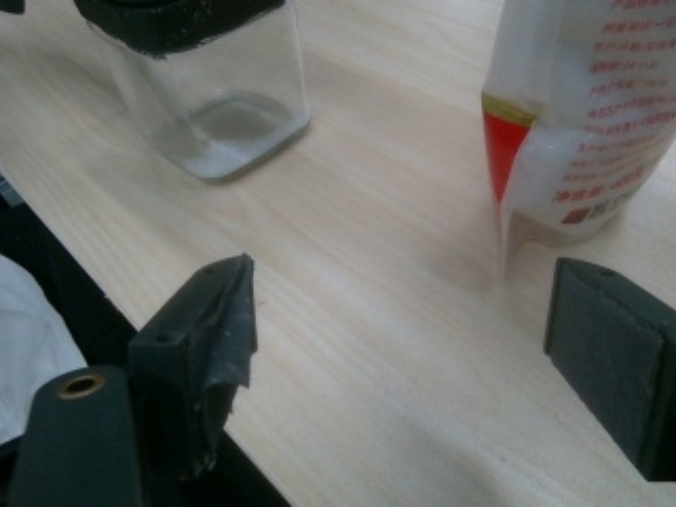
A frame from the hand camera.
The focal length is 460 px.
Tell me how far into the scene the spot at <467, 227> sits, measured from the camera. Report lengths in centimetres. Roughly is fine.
Around 20 centimetres

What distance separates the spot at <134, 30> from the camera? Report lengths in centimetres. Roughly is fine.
Around 16 centimetres

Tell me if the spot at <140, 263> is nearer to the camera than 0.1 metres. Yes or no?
No

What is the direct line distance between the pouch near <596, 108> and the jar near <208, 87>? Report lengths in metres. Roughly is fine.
Around 0.14 metres

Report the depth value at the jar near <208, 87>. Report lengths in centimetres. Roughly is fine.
Around 19 centimetres

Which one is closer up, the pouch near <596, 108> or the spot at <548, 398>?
The pouch near <596, 108>

